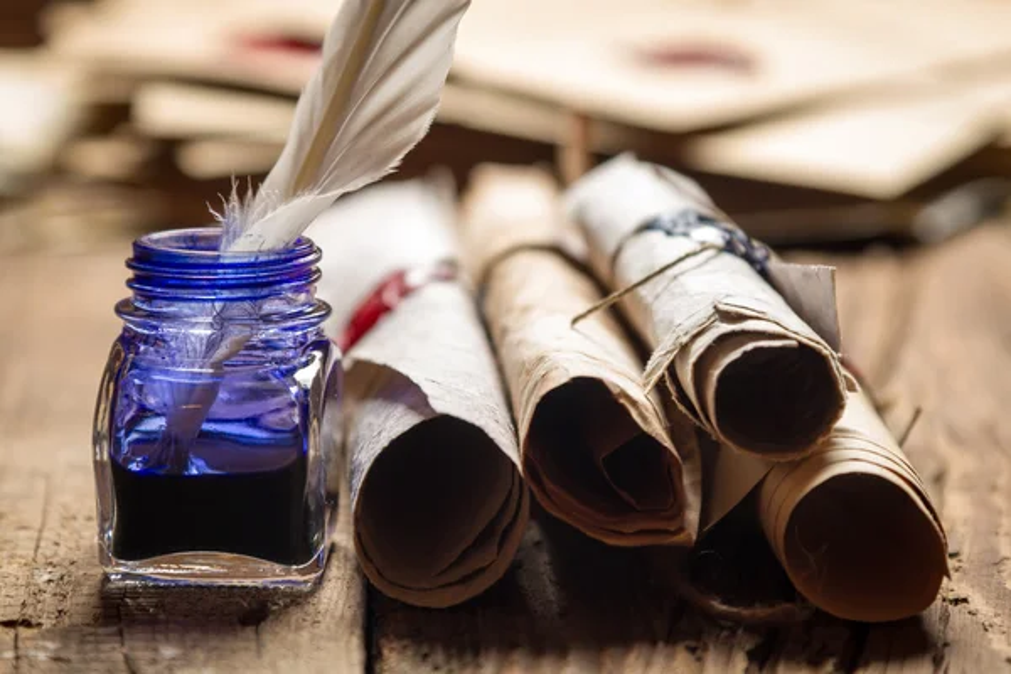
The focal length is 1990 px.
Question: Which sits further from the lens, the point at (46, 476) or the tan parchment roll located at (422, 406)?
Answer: point at (46, 476)

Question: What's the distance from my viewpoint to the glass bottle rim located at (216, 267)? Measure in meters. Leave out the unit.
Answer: 0.358

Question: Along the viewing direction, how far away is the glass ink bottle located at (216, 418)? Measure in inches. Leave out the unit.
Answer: 14.1

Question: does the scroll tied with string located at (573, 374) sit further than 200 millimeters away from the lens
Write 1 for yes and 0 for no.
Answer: 1

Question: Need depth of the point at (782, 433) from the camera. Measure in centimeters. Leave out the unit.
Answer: 35.5

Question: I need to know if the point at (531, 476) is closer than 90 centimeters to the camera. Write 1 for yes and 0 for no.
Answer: 1

